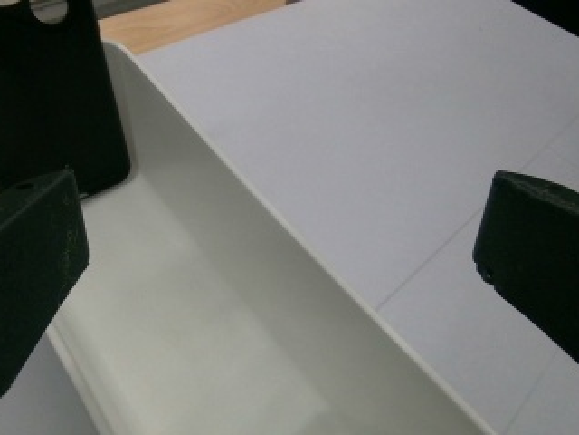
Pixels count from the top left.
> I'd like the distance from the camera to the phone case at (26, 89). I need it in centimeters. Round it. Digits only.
18
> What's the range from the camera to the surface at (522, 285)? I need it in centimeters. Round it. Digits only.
8
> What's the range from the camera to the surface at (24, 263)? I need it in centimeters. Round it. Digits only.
6
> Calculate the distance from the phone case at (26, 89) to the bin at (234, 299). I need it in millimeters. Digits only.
157
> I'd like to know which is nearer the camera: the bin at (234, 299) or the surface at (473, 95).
bin at (234, 299)
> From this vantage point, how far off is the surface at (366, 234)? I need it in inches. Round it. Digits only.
11
